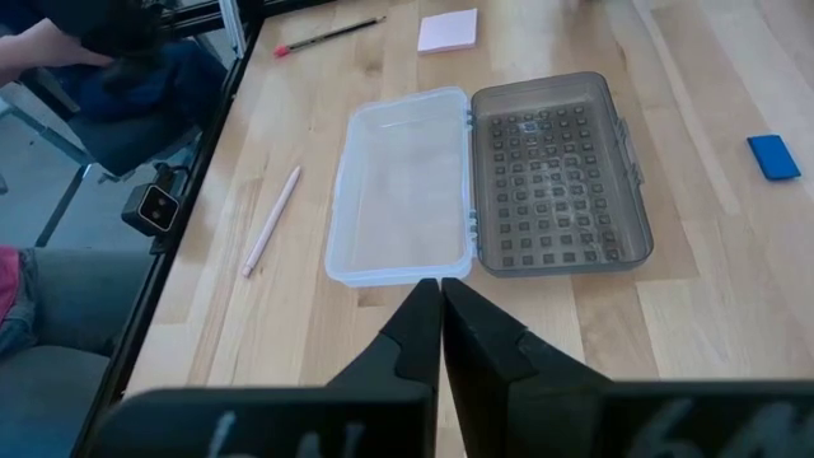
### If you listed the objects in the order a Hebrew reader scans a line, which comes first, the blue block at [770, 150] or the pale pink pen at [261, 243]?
The blue block

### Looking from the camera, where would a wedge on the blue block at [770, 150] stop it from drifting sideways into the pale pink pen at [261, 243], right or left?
Left

